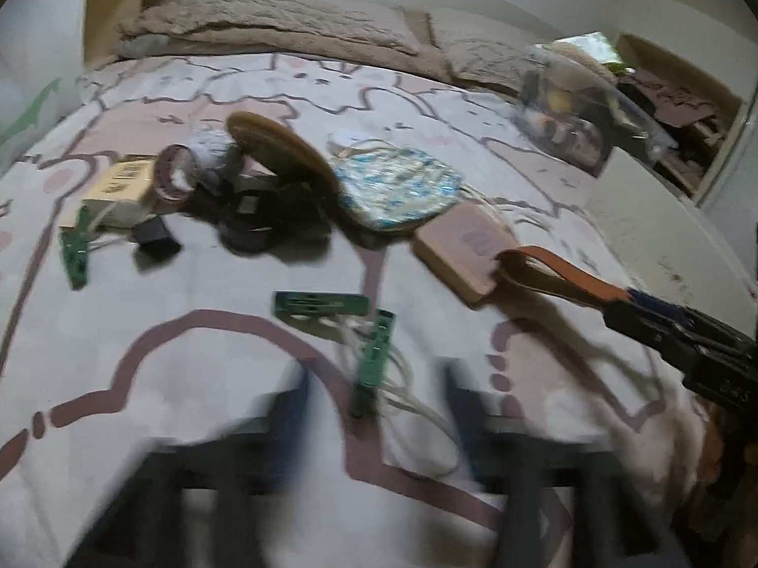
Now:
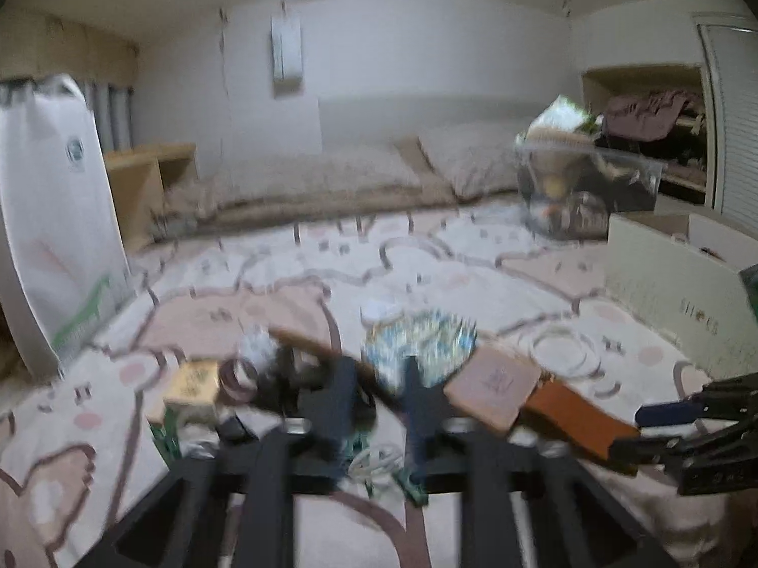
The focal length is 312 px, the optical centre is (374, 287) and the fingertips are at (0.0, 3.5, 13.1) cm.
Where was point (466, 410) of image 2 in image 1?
[440, 258]
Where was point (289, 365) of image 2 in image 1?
[238, 169]
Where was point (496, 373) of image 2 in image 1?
[476, 232]
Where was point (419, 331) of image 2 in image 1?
[396, 166]
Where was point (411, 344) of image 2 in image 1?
[385, 176]
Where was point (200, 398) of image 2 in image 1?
[124, 195]
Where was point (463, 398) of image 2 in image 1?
[437, 244]
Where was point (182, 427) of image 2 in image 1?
[95, 233]
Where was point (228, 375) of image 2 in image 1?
[163, 173]
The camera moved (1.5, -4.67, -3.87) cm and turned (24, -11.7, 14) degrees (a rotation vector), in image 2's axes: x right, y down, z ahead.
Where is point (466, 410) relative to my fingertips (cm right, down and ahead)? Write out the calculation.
Match in image 1: (440, 258)
Lens distortion: too large to triangulate
Depth ≈ 21.3 cm
Right of the camera ≈ 6.9 cm
Down from the camera ≈ 9.1 cm
Offset = (right, down, depth) - fingertips = (6.9, 9.1, 21.3) - (0.0, 3.5, 13.1) = (6.9, 5.6, 8.2) cm
Is that point where the fingertips would close? no
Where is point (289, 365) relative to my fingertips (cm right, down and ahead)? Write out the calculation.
Match in image 1: (238, 169)
Lens distortion: too large to triangulate
Depth ≈ 28.3 cm
Right of the camera ≈ -8.1 cm
Down from the camera ≈ 7.4 cm
Offset = (right, down, depth) - fingertips = (-8.1, 7.4, 28.3) - (0.0, 3.5, 13.1) = (-8.1, 3.9, 15.2) cm
Is that point where the fingertips would close? no
